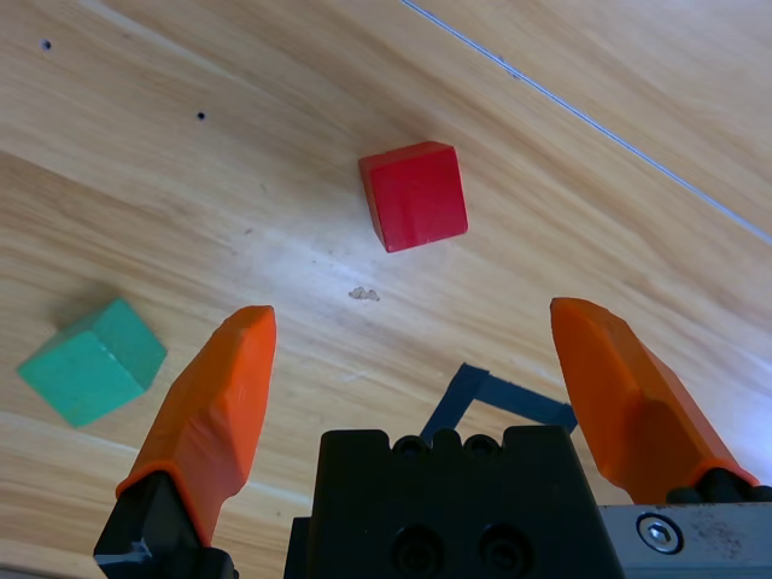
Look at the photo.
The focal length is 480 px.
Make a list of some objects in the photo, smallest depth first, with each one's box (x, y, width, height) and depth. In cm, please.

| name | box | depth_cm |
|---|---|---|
| red cube | [359, 141, 109, 111] | 21.1 |
| green cube | [18, 299, 148, 128] | 21.6 |

